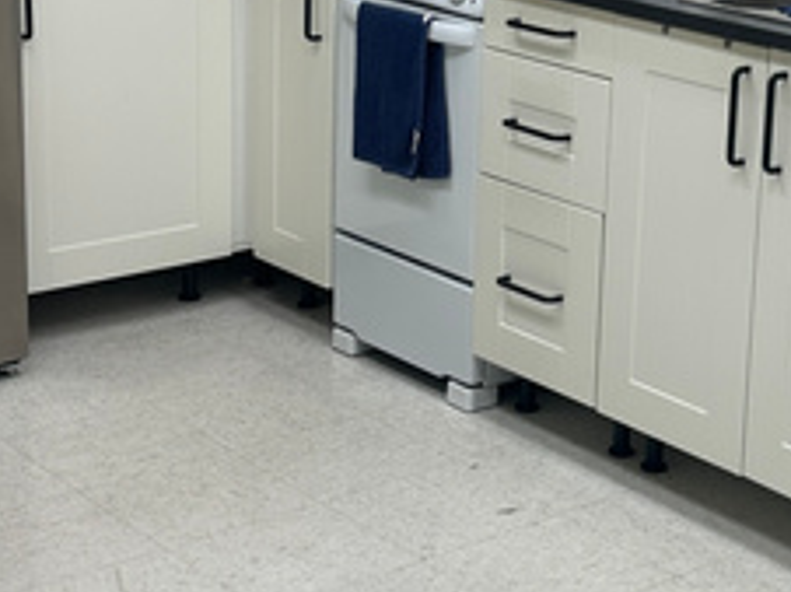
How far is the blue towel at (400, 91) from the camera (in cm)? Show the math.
Endpoints: (403, 7), (399, 178)
True size ≈ 36.4 cm
Apparent size = √((403 − 399)² + (178 − 7)²) = 171 px
Focal length ≈ 1850 px
Distance = focal length × true size ÷ apparent size = 1850 × 36.4 ÷ 171 = 393.8 cm
